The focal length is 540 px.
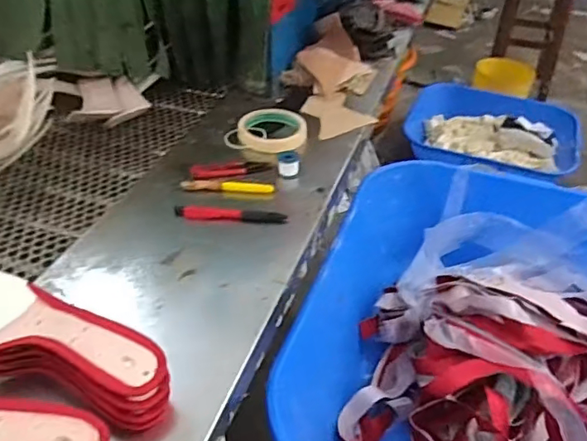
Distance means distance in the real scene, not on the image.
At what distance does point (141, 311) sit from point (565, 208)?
2.214 ft

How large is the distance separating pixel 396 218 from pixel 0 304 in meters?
0.617

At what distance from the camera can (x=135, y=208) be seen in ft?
2.141

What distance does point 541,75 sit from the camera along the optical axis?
7.957 feet

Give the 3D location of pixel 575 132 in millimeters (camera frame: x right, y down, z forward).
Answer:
(1065, -333, 2007)

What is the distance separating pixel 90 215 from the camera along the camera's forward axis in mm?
659

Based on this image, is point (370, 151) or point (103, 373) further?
point (370, 151)

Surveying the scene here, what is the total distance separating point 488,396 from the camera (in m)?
0.650

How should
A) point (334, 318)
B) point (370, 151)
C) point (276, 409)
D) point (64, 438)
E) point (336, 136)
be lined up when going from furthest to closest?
point (370, 151) > point (336, 136) > point (334, 318) > point (276, 409) > point (64, 438)

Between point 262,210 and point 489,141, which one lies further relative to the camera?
point 489,141

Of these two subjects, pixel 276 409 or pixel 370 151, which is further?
pixel 370 151

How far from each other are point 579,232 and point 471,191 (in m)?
0.179

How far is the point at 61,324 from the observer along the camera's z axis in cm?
44.3

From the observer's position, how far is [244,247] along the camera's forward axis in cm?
59.4

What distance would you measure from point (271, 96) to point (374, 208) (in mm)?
242

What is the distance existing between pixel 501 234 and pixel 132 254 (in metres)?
0.600

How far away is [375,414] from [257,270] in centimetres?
27.1

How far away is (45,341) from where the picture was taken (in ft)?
1.414

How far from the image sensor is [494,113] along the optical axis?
2120mm

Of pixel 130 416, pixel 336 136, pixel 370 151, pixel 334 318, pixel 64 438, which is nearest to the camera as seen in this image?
pixel 64 438

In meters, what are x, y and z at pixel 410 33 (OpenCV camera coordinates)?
(0.237, -0.378, 1.097)

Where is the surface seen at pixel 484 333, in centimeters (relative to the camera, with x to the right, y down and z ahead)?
(24.3, 14.4, 67.6)

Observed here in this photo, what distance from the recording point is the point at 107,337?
0.431m
